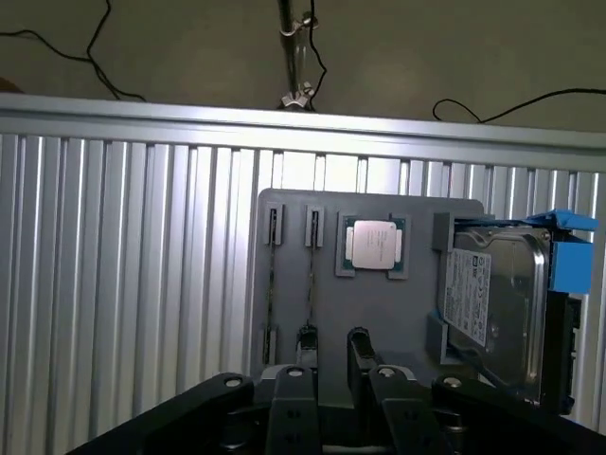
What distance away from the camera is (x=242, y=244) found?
34.8 centimetres

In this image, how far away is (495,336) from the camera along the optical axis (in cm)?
23.2

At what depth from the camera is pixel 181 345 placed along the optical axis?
1.142 ft

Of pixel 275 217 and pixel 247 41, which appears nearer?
pixel 275 217

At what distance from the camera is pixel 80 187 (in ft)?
1.137

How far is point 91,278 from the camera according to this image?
0.347 metres

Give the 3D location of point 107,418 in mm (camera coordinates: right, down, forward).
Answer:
(-184, 176, 348)

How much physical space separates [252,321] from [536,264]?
23.5cm

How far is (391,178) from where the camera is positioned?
0.347 m

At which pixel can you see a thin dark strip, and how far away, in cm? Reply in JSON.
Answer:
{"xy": [311, 284], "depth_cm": 33.6}

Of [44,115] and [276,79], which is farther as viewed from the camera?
[276,79]

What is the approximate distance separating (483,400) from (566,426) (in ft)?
0.055

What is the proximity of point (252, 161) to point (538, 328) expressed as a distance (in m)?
0.257

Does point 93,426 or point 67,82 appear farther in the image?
point 67,82

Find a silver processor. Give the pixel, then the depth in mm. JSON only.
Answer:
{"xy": [372, 244], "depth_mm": 326}

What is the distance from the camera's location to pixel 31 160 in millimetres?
346

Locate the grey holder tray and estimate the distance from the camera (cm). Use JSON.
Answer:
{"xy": [379, 313], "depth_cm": 34.0}

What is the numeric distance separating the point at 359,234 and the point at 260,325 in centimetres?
12.2

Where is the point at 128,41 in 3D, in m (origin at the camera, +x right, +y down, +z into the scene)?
(-0.558, -0.611, 1.183)

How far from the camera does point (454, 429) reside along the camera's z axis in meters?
0.095
